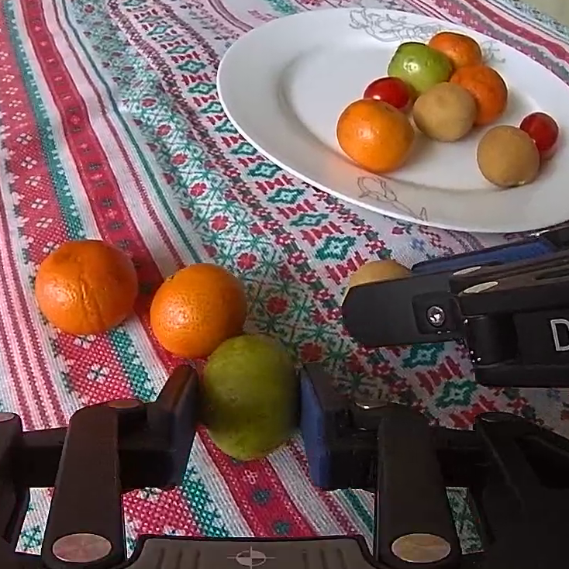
(1) If the picture were gradually cropped from its left side, which of the green fruit at pixel x=250, y=384 or the orange at pixel x=86, y=284 would survive longer?
Solution: the green fruit
(2) If I want a cropped picture showing the green fruit at pixel x=250, y=384 without the orange at pixel x=86, y=284, should I cut from the right or left side?
Solution: left
(3) With image rows numbered from the top starting at zero, is the row number of the green fruit at pixel x=250, y=384 smaller than that of the orange at pixel x=86, y=284?
Solution: no
